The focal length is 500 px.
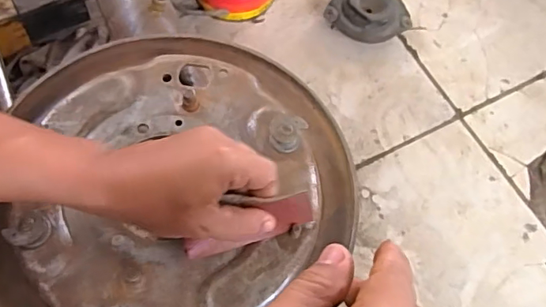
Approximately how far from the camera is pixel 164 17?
1.686 ft

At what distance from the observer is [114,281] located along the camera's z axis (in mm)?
360

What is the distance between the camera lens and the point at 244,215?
358mm

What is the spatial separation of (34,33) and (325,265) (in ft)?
2.18

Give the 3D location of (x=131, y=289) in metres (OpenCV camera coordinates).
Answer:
(-0.104, 0.100, 0.358)

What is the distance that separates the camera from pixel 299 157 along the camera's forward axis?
1.379ft

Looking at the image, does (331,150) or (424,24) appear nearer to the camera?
(331,150)

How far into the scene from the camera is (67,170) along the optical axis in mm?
309

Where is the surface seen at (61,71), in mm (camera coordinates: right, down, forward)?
(-191, -74, 444)

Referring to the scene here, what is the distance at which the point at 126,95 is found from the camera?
43.3 centimetres

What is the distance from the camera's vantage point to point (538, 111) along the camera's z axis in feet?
2.98

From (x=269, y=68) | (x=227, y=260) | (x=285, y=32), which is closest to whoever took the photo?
(x=227, y=260)

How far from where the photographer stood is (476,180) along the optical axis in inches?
33.26

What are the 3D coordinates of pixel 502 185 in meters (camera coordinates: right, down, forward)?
(0.367, 0.053, 0.844)

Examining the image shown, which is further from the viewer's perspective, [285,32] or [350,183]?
[285,32]

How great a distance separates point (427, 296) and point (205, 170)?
54.9 centimetres

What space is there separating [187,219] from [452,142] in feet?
2.13

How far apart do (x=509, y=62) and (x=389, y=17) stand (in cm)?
23.4

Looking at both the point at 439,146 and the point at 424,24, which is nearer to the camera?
the point at 439,146

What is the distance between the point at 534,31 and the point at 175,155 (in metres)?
0.88

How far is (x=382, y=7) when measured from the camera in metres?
0.90

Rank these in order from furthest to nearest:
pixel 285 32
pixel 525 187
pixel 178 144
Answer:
1. pixel 285 32
2. pixel 525 187
3. pixel 178 144

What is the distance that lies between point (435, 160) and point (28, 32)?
66.5cm
